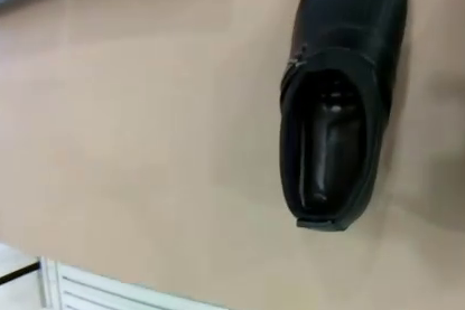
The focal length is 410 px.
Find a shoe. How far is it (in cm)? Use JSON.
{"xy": [338, 80], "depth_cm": 25.9}
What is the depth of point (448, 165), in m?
0.324
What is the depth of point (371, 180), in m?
0.265
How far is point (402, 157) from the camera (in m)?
0.334
